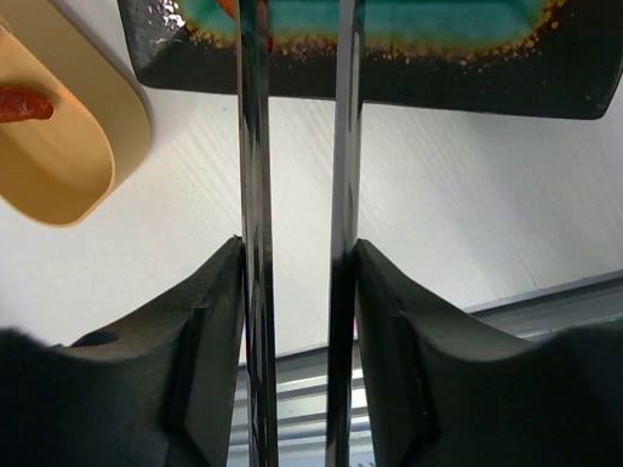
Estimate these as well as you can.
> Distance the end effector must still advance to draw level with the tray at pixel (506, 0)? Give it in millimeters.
Around 87 millimeters.
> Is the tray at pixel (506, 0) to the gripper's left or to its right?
Right.
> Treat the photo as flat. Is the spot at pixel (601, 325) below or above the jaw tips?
Below.
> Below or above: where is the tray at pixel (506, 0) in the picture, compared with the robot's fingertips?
Above.
